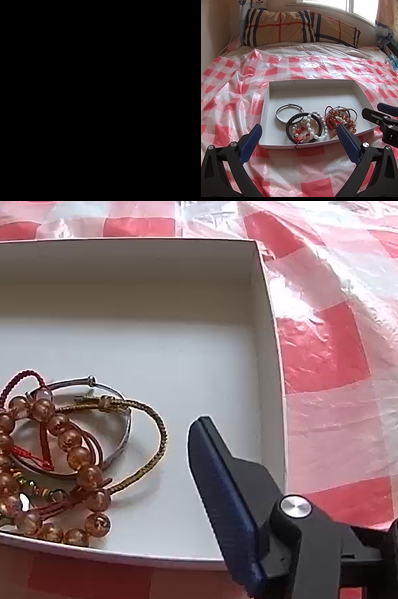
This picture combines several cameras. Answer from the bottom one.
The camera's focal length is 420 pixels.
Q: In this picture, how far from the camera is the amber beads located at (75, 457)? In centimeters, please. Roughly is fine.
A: Looks like 19 centimeters.
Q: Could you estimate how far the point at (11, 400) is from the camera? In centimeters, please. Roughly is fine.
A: It's 21 centimeters away.
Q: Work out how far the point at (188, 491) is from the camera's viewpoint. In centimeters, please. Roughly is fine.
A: 20 centimeters or so.
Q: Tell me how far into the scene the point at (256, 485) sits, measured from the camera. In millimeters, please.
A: That's 96 millimeters.
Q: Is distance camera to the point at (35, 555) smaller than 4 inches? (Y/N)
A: N
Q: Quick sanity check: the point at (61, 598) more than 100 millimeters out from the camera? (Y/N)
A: Y
